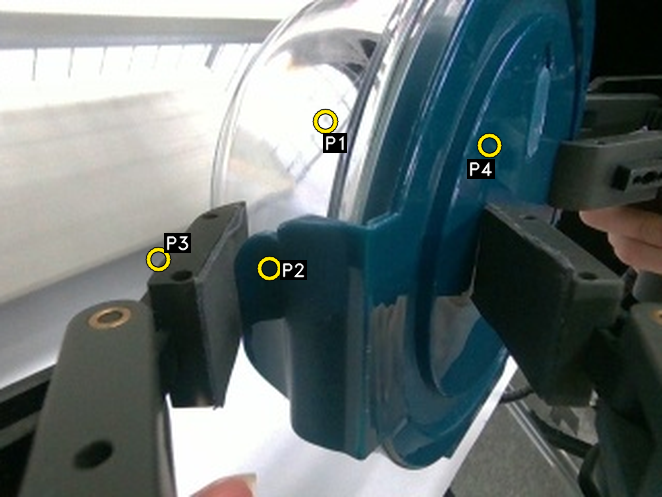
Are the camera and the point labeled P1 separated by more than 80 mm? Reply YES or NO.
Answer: YES.
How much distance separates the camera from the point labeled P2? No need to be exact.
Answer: 95 mm.
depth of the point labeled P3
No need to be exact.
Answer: 335 mm.
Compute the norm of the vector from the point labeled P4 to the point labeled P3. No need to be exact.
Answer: 287 mm.
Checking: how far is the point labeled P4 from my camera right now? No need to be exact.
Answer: 102 mm.
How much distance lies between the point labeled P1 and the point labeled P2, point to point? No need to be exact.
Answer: 36 mm.
